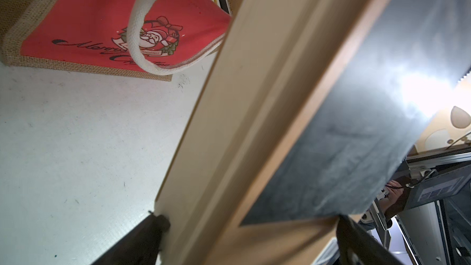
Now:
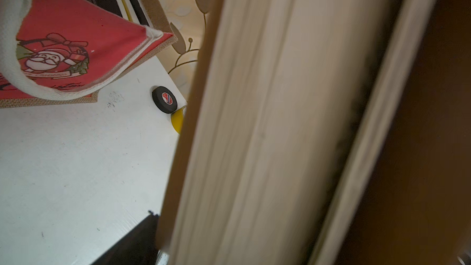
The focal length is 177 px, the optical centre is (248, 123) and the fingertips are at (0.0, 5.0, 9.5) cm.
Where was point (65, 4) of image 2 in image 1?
out of view
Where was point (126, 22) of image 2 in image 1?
[221, 11]
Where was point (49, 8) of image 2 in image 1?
out of view
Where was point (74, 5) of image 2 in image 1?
out of view
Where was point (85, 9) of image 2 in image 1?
out of view
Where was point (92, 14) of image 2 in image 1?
[197, 2]
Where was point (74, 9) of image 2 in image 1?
out of view
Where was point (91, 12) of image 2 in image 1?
[197, 0]
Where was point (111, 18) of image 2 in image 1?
[210, 6]
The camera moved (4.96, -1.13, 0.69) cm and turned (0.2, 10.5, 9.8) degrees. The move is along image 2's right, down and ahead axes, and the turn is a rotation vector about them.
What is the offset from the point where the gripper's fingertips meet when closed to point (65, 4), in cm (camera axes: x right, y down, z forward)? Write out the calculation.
Same point in image 1: out of view, so can't triangulate
Depth by eye ≈ 17.9 cm
Right of the camera ≈ -18.6 cm
Down from the camera ≈ -11.3 cm
From the fingertips = (right, down, depth) − fingertips = (-18.6, -11.3, 17.9) − (0.0, 5.0, 9.5) = (-18.6, -16.3, 8.4) cm
If I closed now, would that point be between the fingertips? no
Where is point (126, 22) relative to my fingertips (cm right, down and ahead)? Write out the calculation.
Same point in image 1: (221, 11)
Lens distortion: small
With the camera's turn undone = (221, 11) rotated by (-0.2, -10.5, -9.8) degrees = (167, 15)
Shift in x = 167 − 126 = 41 px
Pixels from centre = 167 − 248 = -81 px
Depth = (focal length × move right − pixels from centre × move ahead) / shift = (177 × 4.96 − (-81) × 0.69) / 41 = (877.92 − (-55.89)) / 41 = 933.81 / 41 = 22.8 cm
Right of the camera ≈ -15.8 cm
Down from the camera ≈ -12.2 cm
From the fingertips = (right, down, depth) − fingertips = (-15.8, -12.2, 22.8) − (0.0, 5.0, 9.5) = (-15.8, -17.2, 13.3) cm
If I closed now, would that point be between the fingertips? no
